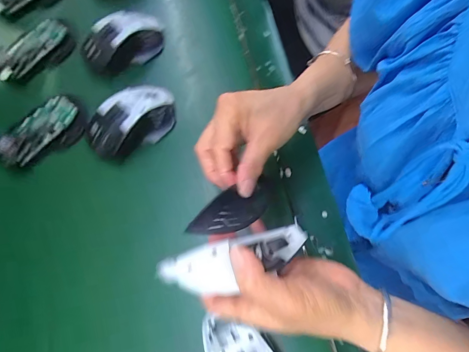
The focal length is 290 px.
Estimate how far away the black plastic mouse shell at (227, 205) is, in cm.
25.4
